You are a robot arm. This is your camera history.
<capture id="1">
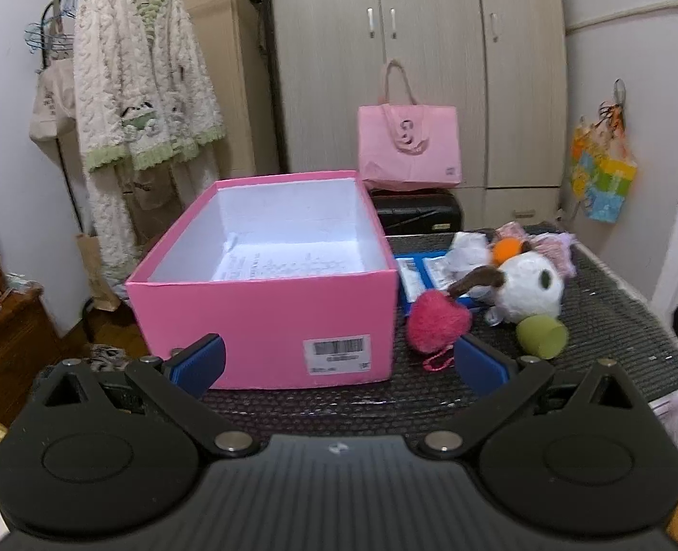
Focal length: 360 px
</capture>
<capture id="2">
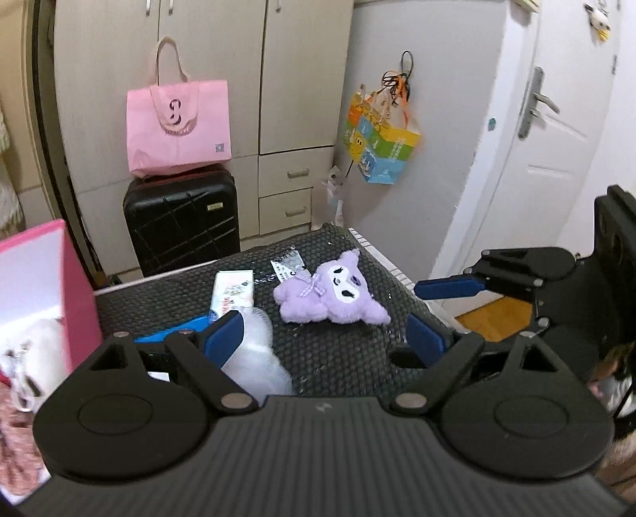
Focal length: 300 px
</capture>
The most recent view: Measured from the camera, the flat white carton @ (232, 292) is 301 millimeters away.
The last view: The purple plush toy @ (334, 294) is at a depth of 298 millimeters.
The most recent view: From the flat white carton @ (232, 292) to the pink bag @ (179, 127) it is 652 millimeters.
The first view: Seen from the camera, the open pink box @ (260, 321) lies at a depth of 249 millimeters.
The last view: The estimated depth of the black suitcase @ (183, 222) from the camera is 789 millimeters.
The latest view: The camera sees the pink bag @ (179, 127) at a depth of 726 millimeters.
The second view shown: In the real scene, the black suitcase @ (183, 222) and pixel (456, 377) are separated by 847 millimeters, point to point.
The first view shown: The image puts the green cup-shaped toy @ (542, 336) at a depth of 272 millimeters.
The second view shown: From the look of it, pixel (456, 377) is 70 millimeters from the camera.
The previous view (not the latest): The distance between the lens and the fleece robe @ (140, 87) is 788 millimeters.
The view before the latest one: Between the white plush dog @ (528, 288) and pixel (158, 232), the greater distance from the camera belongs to pixel (158, 232).
